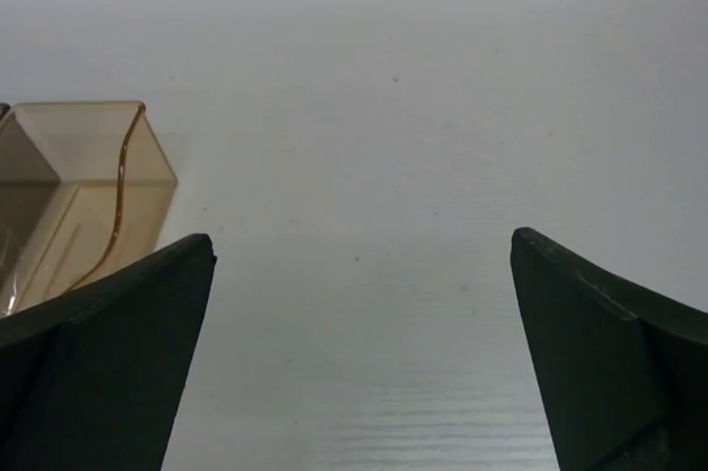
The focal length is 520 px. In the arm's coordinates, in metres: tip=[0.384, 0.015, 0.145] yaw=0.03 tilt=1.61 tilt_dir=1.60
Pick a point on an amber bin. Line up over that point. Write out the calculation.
Amber bin: pixel (76, 187)
Where the gripper would land: (385, 394)
Error right in the image ≈ -0.196 m
Error up in the image ≈ 0.131 m
Image right, in the arm's axes = (cos(yaw), sin(yaw)) = (cos(0.03), sin(0.03)) = (1.000, 0.030)
Image up, in the arm's axes = (-sin(yaw), cos(yaw)) = (-0.030, 1.000)
Move = error right × image right + error up × image up = -0.196 × (1.000, 0.030) + 0.131 × (-0.030, 1.000) = (-0.200, 0.125) m
Target = tip + move = (0.384, 0.015) + (-0.200, 0.125) = (0.184, 0.140) m
Length of the move = √((-0.200)² + 0.125²) = 0.236 m
Lined up before the move (within 0.02 m)? 0.236 ≥ 0.02, so no
